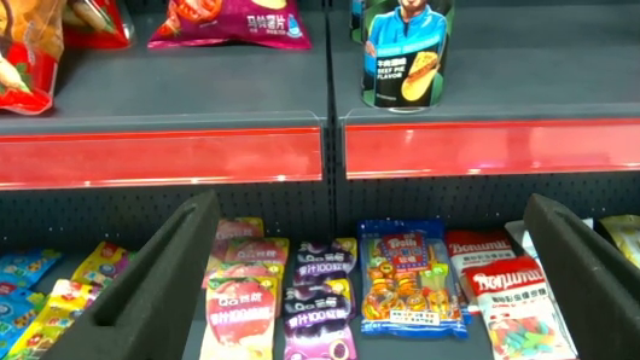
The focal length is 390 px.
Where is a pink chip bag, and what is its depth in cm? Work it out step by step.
Pixel: (204, 22)
Edge pixels: (162, 24), (302, 24)
Apparent size = 302 - 162 = 140 px
Physical size ≈ 14.7 cm
Distance from the camera = focal length · physical size / apparent size = 390 · 14.7 / 140 = 41.0 cm
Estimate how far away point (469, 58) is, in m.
0.379
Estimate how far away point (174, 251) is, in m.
0.095
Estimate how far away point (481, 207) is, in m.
0.765
